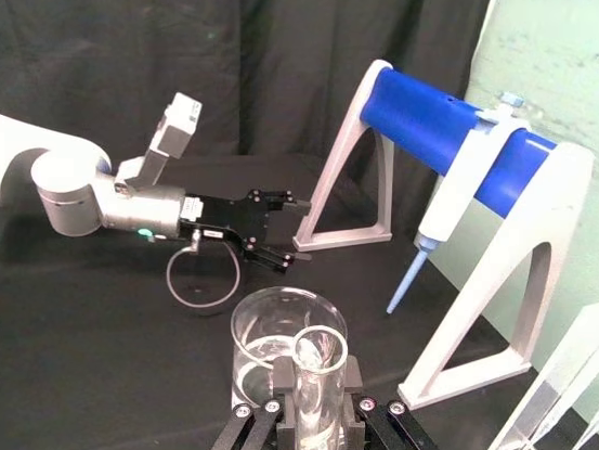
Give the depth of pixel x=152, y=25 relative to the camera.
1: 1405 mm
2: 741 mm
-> 2
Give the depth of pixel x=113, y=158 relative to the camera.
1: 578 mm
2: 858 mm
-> 2
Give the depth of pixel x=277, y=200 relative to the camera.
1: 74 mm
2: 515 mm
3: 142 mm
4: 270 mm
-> 2
